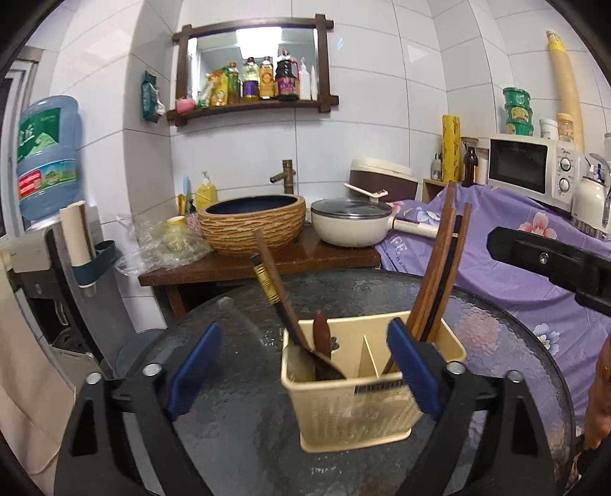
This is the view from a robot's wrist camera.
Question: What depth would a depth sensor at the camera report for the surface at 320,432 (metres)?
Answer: 0.177

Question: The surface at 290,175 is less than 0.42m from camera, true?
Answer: No

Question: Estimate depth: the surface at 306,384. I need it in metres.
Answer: 0.139

